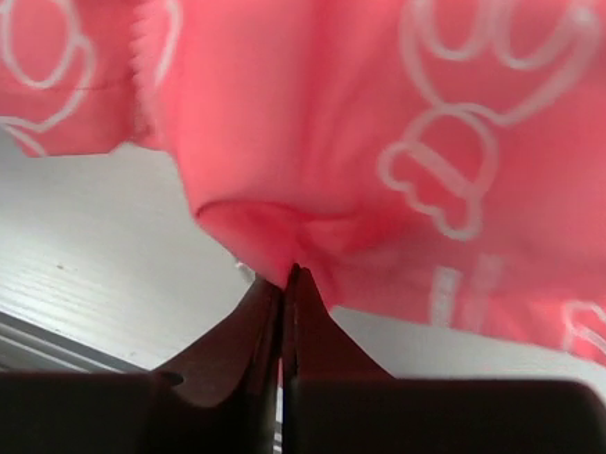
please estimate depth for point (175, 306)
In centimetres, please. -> Around 20.9 centimetres
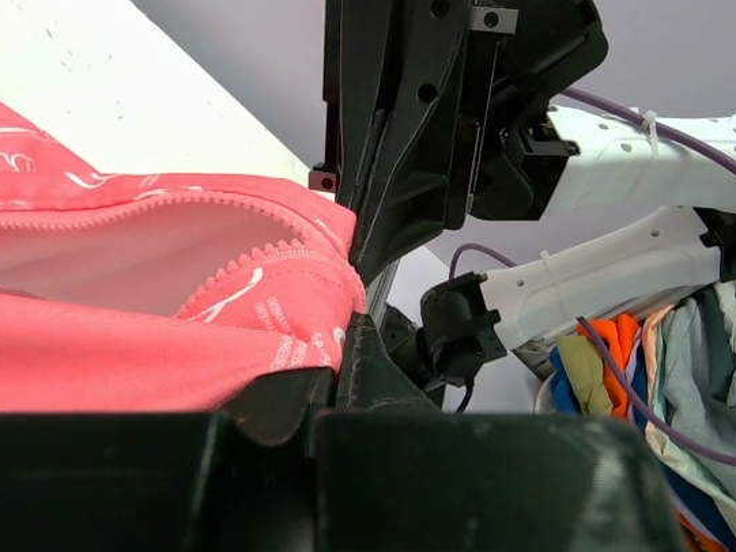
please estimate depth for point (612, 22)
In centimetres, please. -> Around 60.6 centimetres
